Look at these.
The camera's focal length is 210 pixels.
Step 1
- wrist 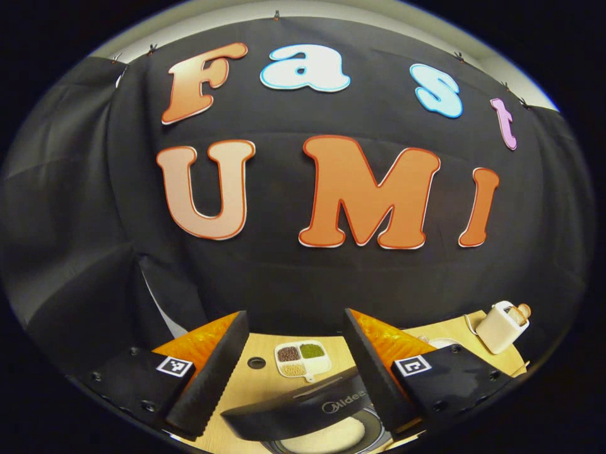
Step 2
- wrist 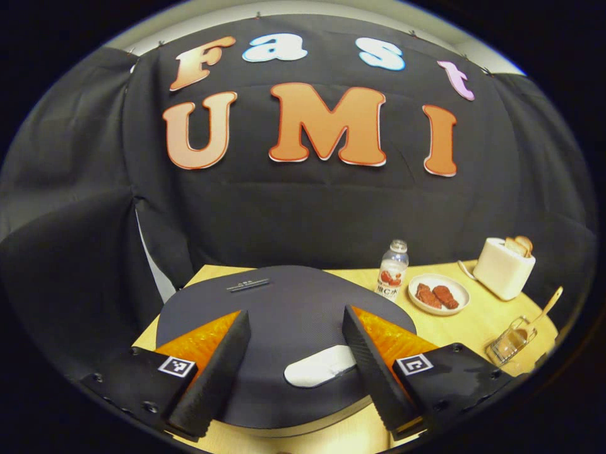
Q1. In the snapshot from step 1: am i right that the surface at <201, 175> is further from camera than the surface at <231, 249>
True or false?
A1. False.

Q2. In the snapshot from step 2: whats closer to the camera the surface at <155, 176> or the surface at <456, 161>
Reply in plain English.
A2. I'd say the surface at <456, 161>.

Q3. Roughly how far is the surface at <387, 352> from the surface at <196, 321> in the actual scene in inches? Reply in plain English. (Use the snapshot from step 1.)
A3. I'd say 39.2 inches.

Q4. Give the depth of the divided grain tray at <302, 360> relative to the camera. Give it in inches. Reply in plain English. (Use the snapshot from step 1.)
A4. 19.3 inches from the camera.

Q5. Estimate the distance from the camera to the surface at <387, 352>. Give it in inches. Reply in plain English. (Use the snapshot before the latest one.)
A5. Approximately 3.3 inches.

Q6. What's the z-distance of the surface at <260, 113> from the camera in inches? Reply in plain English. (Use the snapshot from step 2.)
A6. Estimated at 20.9 inches.

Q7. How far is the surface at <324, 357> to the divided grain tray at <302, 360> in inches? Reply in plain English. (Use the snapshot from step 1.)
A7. Roughly 2.8 inches in a straight line.

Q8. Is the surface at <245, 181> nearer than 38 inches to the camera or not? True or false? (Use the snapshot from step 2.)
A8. True.

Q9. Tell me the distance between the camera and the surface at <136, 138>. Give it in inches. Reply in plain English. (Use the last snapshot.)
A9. Somewhere near 20.9 inches.

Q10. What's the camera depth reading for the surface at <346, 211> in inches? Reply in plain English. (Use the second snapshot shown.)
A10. About 25.3 inches.

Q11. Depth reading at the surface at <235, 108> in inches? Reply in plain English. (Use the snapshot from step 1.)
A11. Approximately 15.7 inches.

